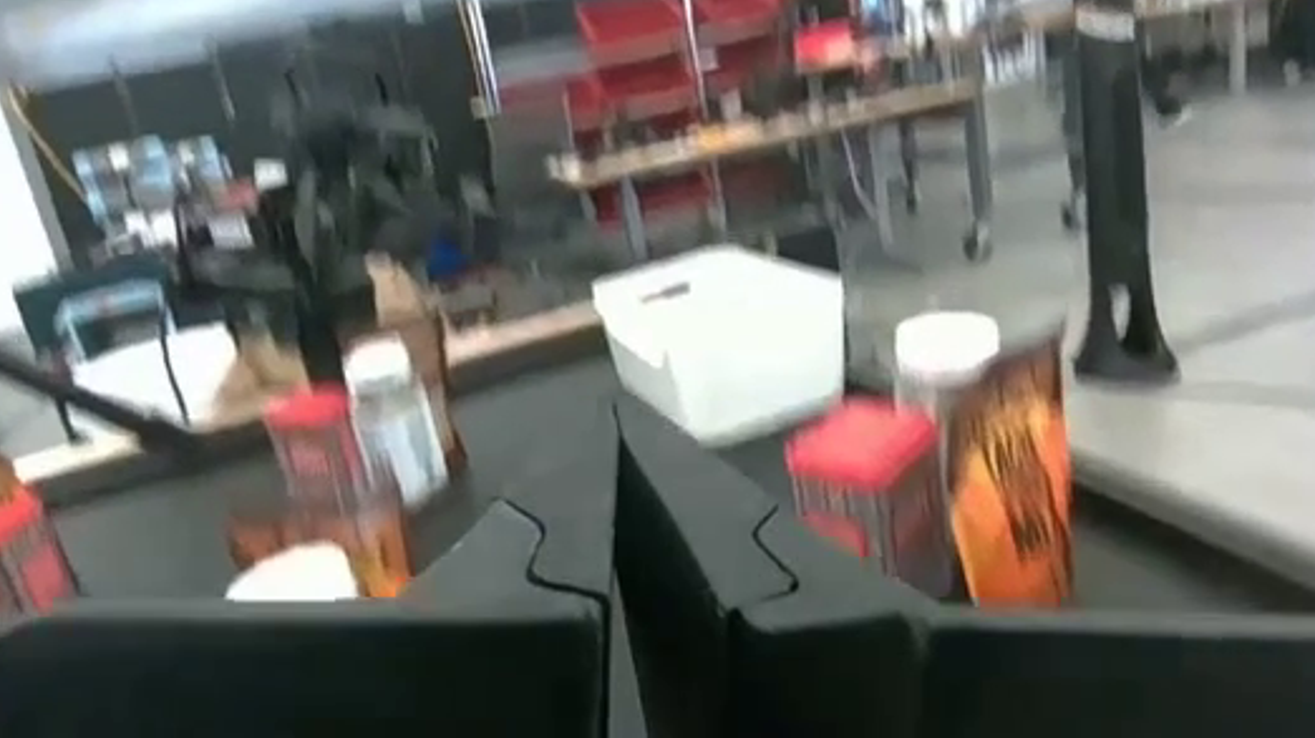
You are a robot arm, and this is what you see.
Centring the jar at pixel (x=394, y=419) horizontally in the photo means moving it to the right.
If the jar were picked up and set down at the white bin at pixel (x=724, y=318), it would have traveled across the image to the right.
